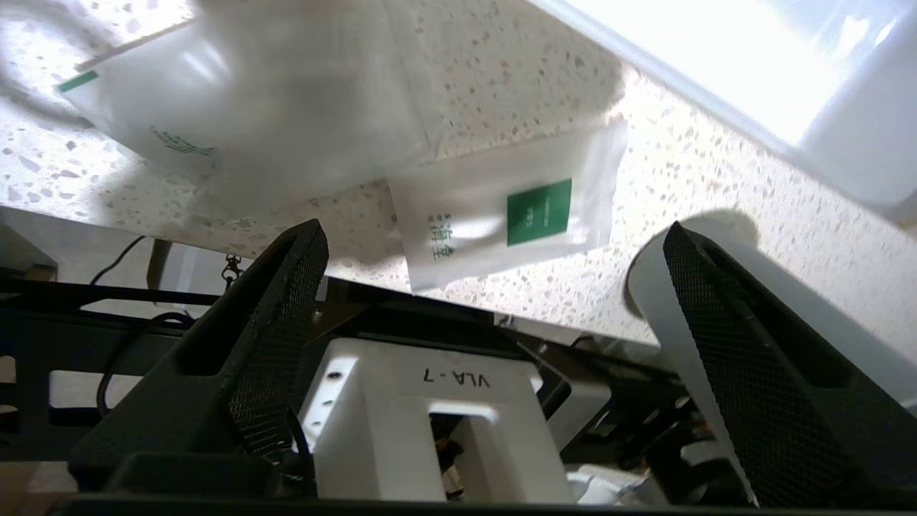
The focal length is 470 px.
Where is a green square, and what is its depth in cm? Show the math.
Location: (539, 205)
Edge pixels: (507, 220), (569, 204)
Size in the image = sqrt((569 - 507)**2 + (220 - 204)**2) = 64 px
Actual size ~ 2.8 cm
Depth = focal length * actual size / size in the image = 470 * 2.8 / 64 = 20.6 cm
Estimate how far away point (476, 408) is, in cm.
36.4
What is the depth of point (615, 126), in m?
0.183
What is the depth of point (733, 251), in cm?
20.5
